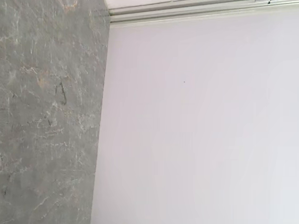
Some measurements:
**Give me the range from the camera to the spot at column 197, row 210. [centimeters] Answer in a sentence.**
The spot at column 197, row 210 lies at roughly 71.9 cm from the camera.

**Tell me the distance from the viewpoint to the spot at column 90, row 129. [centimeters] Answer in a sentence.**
Along the camera's viewing axis, the spot at column 90, row 129 is 66.4 cm out.

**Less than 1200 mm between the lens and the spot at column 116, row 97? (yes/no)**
yes

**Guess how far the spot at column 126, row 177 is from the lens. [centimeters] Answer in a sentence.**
The distance between the lens and the spot at column 126, row 177 is 74.8 cm.

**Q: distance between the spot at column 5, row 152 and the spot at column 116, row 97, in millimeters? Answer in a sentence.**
Taking depth into account, the spot at column 5, row 152 and the spot at column 116, row 97 are 473 mm apart.

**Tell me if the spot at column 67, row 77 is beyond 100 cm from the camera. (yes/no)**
no

